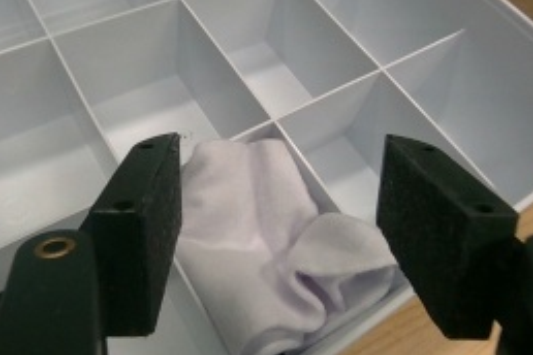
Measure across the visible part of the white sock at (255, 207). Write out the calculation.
Actual size ≈ 7.2 cm
Edges: (217, 141), (323, 325)
Apparent size = √((323 − 217)² + (325 − 141)²) = 212 px
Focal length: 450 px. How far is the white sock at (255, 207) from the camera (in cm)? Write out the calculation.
Depth = focal length × actual size / apparent size = 450 × 7.2 / 212 = 15.3 cm
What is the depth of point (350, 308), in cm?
13.6
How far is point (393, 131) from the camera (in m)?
0.213
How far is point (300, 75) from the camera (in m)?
0.260
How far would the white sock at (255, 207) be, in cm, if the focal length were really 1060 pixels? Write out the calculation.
Depth = focal length × actual size / apparent size = 1060 × 7.2 / 212 = 36.0 cm
